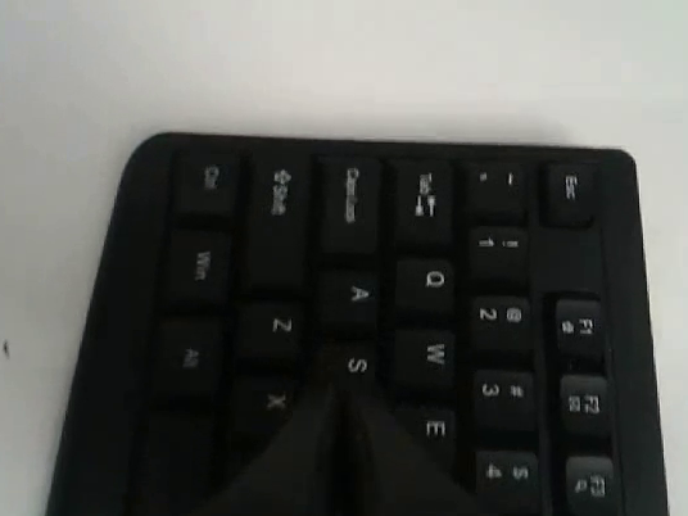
The gap from the gripper tips to the keyboard at (466, 279) is around 2.4 inches.
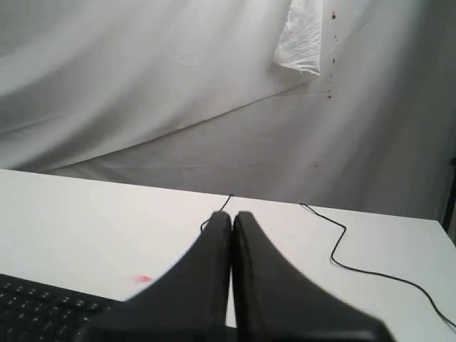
The gap from the gripper tips to the keyboard at (38, 311) is around 15.0 inches.
